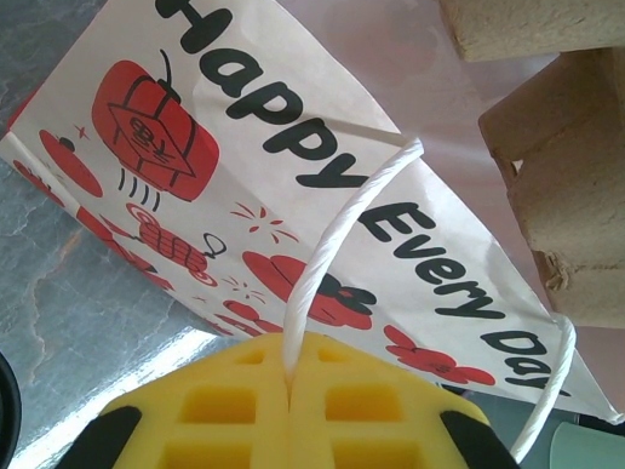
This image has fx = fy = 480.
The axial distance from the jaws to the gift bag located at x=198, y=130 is 0.054 metres.
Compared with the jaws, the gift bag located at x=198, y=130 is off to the left.
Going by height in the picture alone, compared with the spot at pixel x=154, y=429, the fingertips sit higher.
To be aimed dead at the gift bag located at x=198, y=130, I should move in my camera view up.
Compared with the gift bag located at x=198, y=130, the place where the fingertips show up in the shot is lower.
